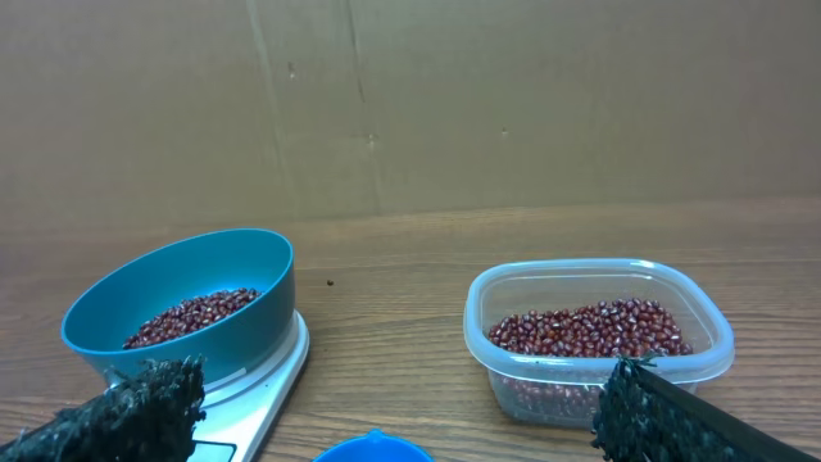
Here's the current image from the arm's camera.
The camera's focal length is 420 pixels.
Q: Is the blue bowl at <232, 258> less than 6 inches from the gripper's fingertips?
A: no
Q: The scale at <246, 397>: left or right of the hand?
A: left
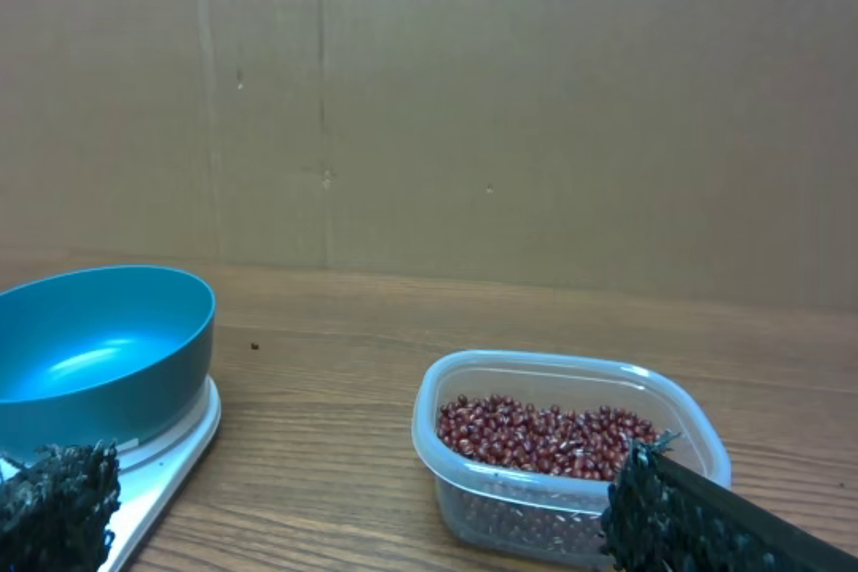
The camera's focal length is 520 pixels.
Q: Is the bright blue bowl at <65, 364> less than 30 inches from the gripper's fingertips?
A: yes
Q: The white scale at <158, 461>: left or right of the hand?
A: left
